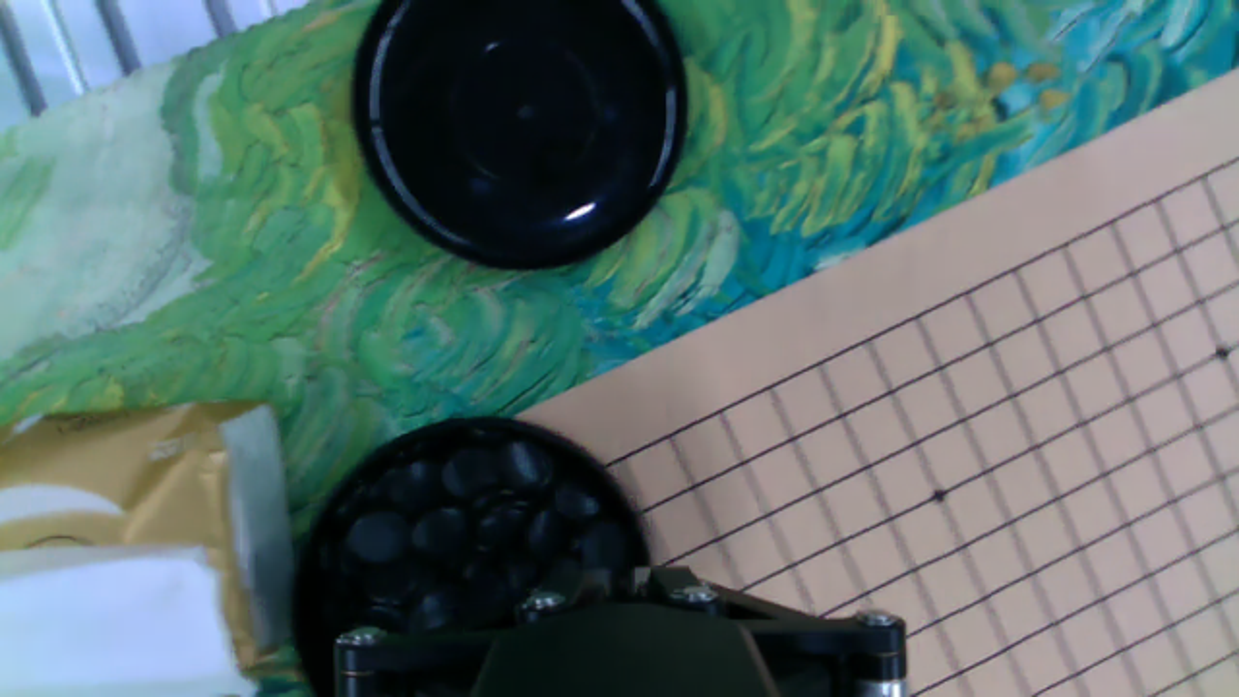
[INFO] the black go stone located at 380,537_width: 0.021 m
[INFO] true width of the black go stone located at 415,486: 0.020 m
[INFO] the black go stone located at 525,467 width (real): 0.018 m
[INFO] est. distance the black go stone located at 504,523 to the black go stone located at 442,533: 0.023 m
